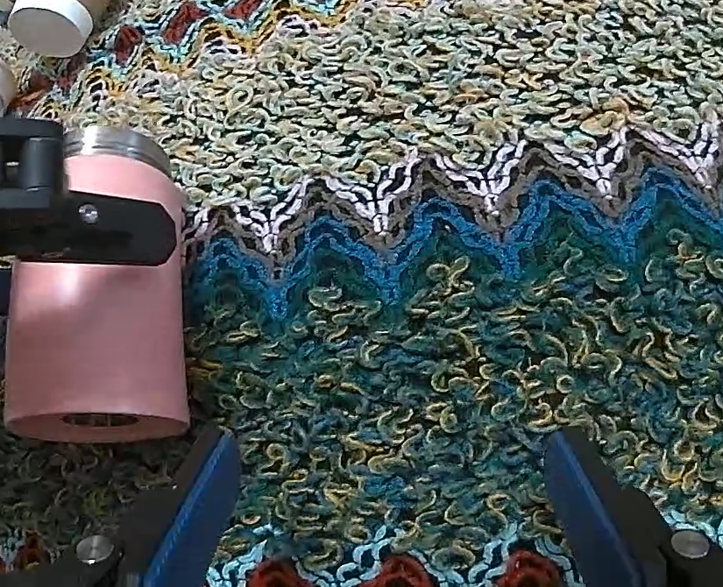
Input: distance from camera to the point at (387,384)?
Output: 6.7 inches
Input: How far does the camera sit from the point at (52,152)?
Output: 3.6 inches
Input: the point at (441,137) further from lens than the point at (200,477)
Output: yes
